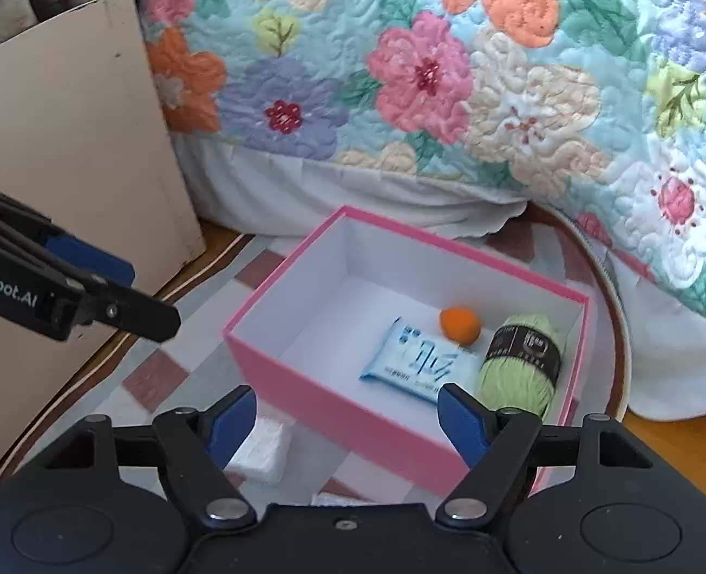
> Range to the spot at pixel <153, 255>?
483 mm
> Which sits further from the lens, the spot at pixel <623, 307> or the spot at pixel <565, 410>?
The spot at pixel <623, 307>
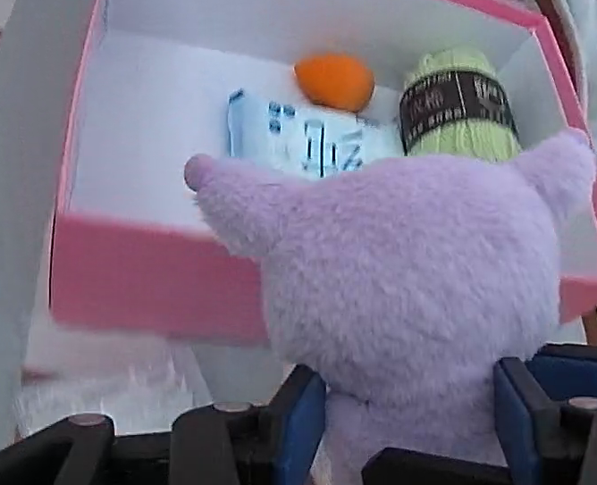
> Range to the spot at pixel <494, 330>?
139 mm
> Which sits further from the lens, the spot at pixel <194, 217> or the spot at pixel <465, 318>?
The spot at pixel <194, 217>
